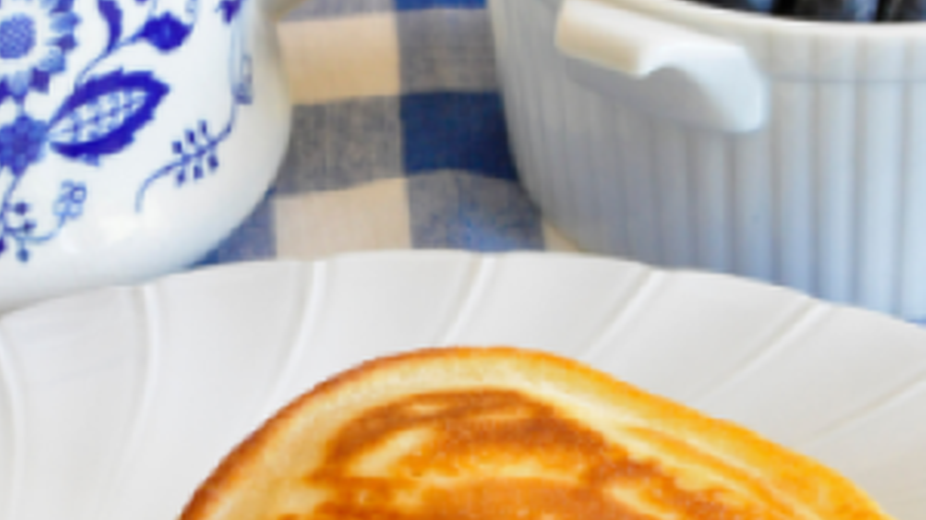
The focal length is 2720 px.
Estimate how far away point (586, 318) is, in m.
0.428
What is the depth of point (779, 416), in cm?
41.1
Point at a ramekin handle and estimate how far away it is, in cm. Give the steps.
Position in the image: (662, 69)
Endpoints: (558, 26), (767, 109)
Size in pixels = sqrt((767 - 558)^2 + (109 - 26)^2) = 225 px
True size ≈ 3.5 cm
Depth = focal length * true size / size in pixels = 2720 * 3.5 / 225 = 42.3 cm
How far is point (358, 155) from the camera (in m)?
0.505
